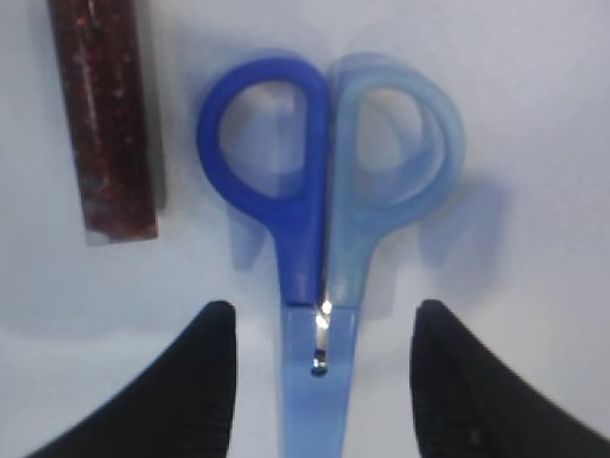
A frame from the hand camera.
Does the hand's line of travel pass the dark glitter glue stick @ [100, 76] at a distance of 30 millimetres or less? No.
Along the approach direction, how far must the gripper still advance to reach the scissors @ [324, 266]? About 1.0 centimetres.
